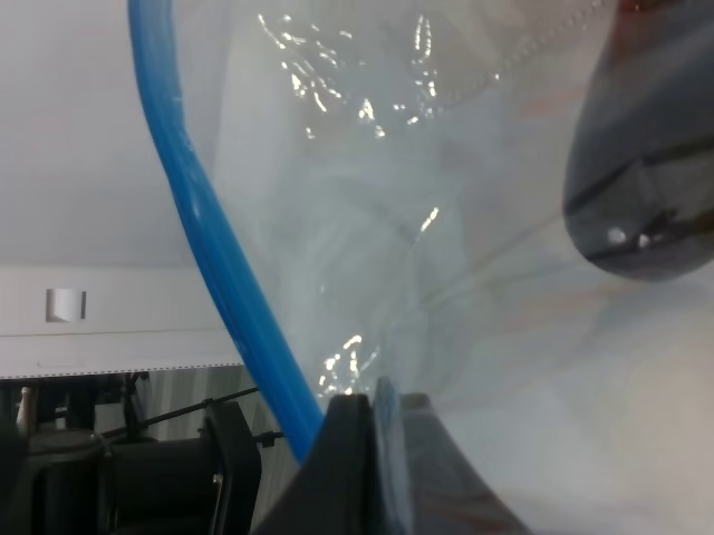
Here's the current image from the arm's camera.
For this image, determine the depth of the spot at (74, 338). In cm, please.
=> Somewhere near 151.6 cm.
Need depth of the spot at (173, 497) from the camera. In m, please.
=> The spot at (173, 497) sits about 0.588 m away.
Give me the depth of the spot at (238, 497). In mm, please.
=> 606 mm.
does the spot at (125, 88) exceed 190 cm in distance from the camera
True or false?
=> False
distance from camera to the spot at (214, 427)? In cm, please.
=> Maybe 64.3 cm.
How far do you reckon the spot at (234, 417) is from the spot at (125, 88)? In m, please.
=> About 0.436 m.
